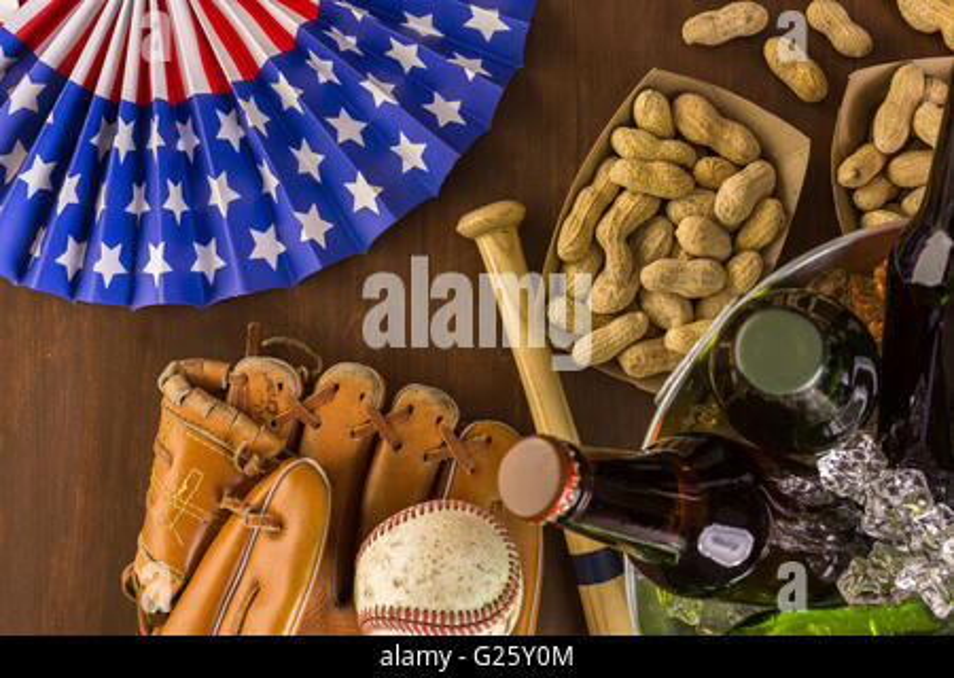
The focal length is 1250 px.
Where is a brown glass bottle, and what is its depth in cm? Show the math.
Pixel: (694, 515)
Edge pixels: (503, 473), (863, 549)
Size in the image = sqrt((863 - 503)^2 + (549 - 473)^2) = 368 px
Actual size ≈ 13.8 cm
Distance from the camera = focal length * actual size / size in the image = 1250 * 13.8 / 368 = 46.9 cm
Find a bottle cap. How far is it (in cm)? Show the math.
Pixel: (539, 479)
Edge pixels: (518, 515), (560, 443)
Size in the image = sqrt((560 - 518)^2 + (515 - 443)^2) = 83 px
Actual size ≈ 2.8 cm
Distance from the camera = focal length * actual size / size in the image = 1250 * 2.8 / 83 = 42.2 cm
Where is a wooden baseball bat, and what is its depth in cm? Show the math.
Pixel: (548, 405)
Edge pixels: (488, 206), (615, 634)
Size in the image = sqrt((615 - 488)^2 + (634 - 206)^2) = 446 px
Actual size ≈ 22.7 cm
Distance from the camera = focal length * actual size / size in the image = 1250 * 22.7 / 446 = 63.6 cm
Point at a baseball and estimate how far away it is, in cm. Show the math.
Pixel: (439, 575)
Edge pixels: (355, 579), (520, 568)
Size in the image = sqrt((520 - 355)^2 + (579 - 568)^2) = 165 px
Actual size ≈ 7.8 cm
Distance from the camera = focal length * actual size / size in the image = 1250 * 7.8 / 165 = 59.1 cm
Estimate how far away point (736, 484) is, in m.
0.473
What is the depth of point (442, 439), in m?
0.648
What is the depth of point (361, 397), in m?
0.651
